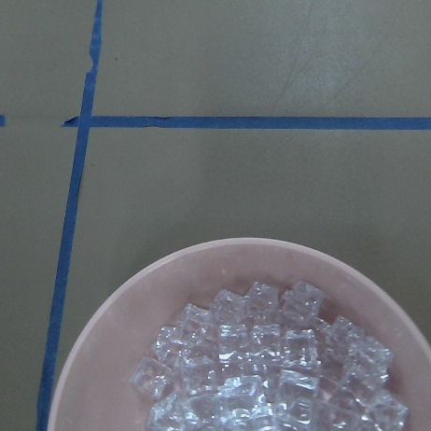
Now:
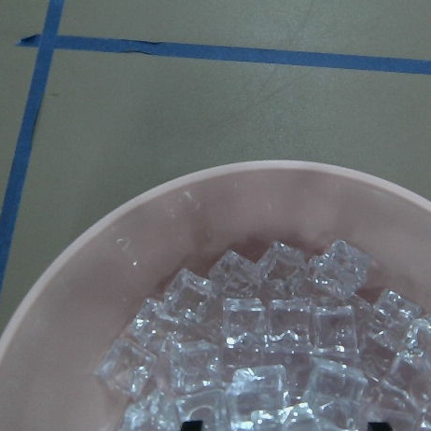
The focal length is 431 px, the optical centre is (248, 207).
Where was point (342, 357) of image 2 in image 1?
[306, 368]
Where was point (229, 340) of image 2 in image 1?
[221, 356]
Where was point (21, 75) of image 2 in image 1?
[66, 150]
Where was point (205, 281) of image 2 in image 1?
[205, 312]
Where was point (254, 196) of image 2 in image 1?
[230, 258]
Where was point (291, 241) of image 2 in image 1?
[267, 281]
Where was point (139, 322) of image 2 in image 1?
[158, 344]
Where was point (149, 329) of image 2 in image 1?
[166, 349]
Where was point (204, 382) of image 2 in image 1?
[206, 387]
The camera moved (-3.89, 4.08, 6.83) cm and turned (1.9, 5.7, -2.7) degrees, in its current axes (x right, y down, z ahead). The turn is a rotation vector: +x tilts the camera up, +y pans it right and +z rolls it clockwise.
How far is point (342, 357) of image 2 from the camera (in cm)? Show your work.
Match in image 1: (306, 368)
Lens distortion: small
Corrected for the turn = (306, 368) rotated by (-1.9, -5.7, 2.7) degrees = (255, 385)
Parallax in x = 255 − 342 = -87 px
Pixels from centre = 255 − 248 = 7 px
Depth = (focal length × move right − pixels from centre × move ahead) / parallax = (431 × (-3.89) − 7 × 6.83) / (-87) = (-1676.59 − 47.81) / (-87) = -1724.4 / (-87) = 19.8 cm
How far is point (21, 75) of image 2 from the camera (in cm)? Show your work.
Match in image 1: (66, 150)
Lens distortion: small
Corrected for the turn = (66, 150) rotated by (-1.9, -5.7, 2.7) degrees = (17, 152)
Parallax in y = 152 − 75 = 77 px
Pixels from centre = 152 − 207 = -55 px
Depth = (focal length × move down − pixels from centre × move ahead) / parallax = (431 × 4.08 − (-55) × 6.83) / 77 = (1758.48 − (-375.65)) / 77 = 2134.13 / 77 = 27.7 cm
